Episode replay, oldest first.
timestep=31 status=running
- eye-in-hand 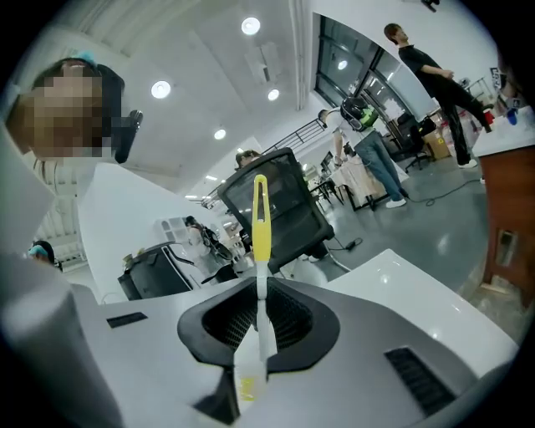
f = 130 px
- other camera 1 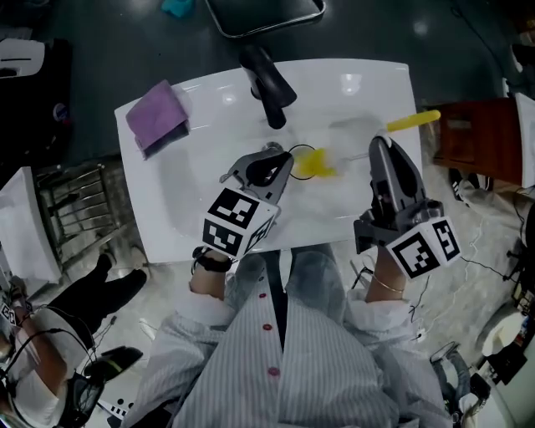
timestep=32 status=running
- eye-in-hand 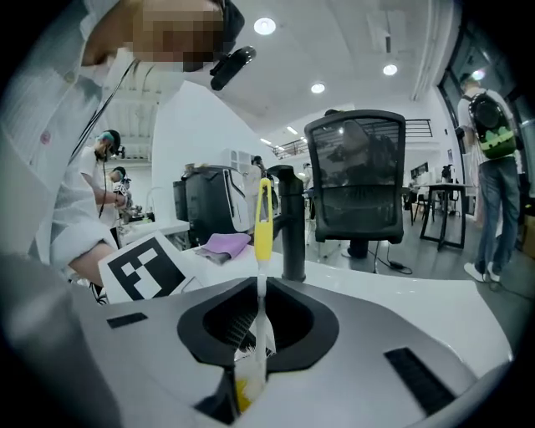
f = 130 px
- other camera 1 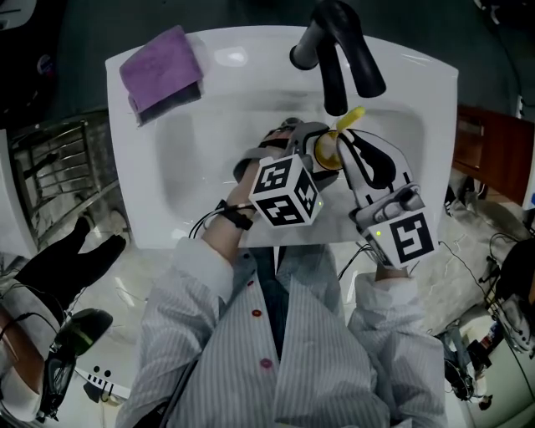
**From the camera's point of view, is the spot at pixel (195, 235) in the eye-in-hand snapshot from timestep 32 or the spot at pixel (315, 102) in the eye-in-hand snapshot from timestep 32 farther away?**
spot at pixel (315, 102) in the eye-in-hand snapshot from timestep 32

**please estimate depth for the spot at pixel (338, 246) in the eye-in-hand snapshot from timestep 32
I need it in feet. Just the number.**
4.5

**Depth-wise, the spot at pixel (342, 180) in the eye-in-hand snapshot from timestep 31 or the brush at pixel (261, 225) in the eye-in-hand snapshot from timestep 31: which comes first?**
brush at pixel (261, 225) in the eye-in-hand snapshot from timestep 31

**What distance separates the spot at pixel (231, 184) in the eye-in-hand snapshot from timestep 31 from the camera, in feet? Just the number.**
2.1

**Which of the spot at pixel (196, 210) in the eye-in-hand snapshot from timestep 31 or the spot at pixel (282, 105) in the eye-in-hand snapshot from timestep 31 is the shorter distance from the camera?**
spot at pixel (196, 210) in the eye-in-hand snapshot from timestep 31

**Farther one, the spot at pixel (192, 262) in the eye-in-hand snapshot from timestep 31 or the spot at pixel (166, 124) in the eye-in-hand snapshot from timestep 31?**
spot at pixel (166, 124) in the eye-in-hand snapshot from timestep 31

